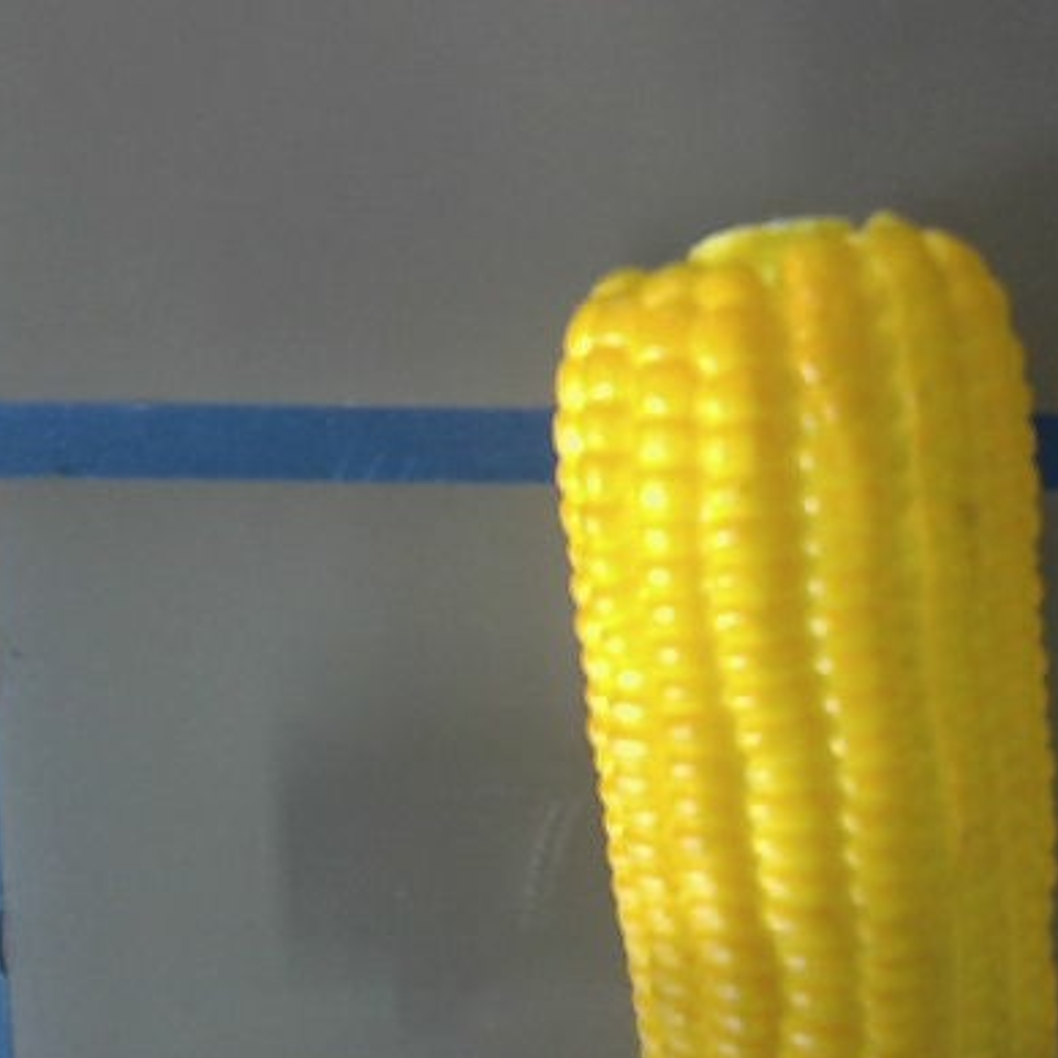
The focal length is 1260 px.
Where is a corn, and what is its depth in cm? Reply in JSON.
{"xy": [795, 441], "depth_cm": 12.1}
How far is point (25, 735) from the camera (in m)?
0.174
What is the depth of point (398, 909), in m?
0.176
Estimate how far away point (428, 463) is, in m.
0.166
